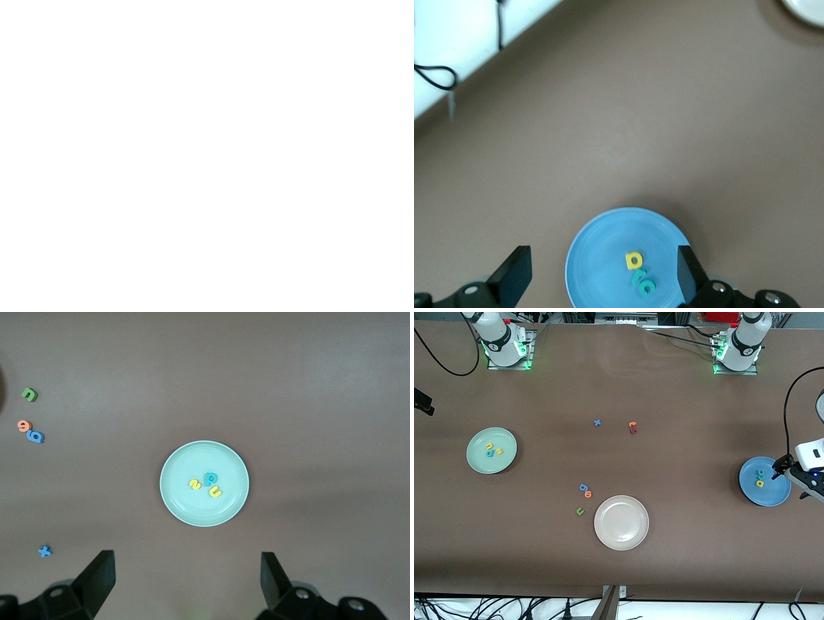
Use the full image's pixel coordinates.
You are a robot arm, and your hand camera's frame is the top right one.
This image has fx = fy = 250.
Q1. how far in front of the tool tip is the blue plate at pixel (596, 257), along the approach
Report lengths in inches. A rough figure will do.
A1. 8 inches.

Q2. Which direction and how far sideways to align the fingertips with the blue plate at pixel (596, 257)? Report lengths in inches. A rough figure will do.
A2. Left by 1 inch.

Q3. In the wrist camera's image, what's the vertical gap between the blue plate at pixel (596, 257) and the gripper's pointing direction? Report lengths in inches. A rough figure will do.
A3. Down by 5 inches.

